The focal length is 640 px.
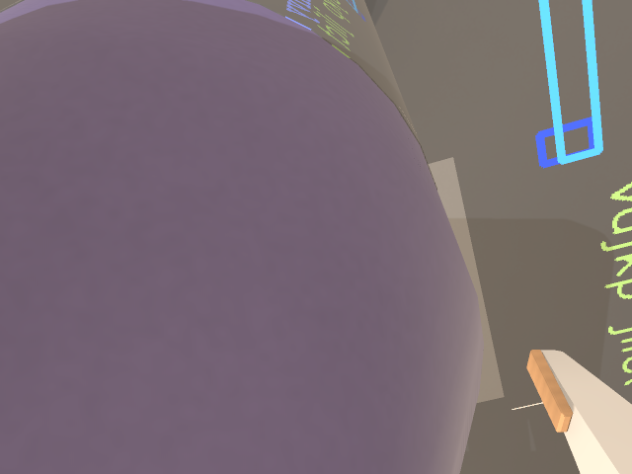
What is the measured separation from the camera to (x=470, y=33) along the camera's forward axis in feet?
0.48

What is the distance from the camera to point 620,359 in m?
0.20

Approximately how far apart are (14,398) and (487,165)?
15.5 cm

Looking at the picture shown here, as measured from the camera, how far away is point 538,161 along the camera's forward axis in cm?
16.5

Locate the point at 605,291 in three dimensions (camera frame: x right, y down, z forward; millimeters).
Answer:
(85, 16, 187)

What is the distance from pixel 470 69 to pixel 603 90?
0.110 ft

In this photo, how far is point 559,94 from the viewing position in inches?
6.11

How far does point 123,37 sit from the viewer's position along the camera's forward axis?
0.04 meters

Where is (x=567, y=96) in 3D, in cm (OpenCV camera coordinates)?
(6.1, -3.4, 15.6)

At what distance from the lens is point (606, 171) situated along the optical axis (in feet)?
0.55

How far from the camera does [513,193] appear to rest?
0.556ft

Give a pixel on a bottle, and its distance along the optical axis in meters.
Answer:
(173, 249), 0.028 meters

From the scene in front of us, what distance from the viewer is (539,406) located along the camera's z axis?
0.21 m

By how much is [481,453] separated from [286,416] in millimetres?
217

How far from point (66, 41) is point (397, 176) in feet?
0.07
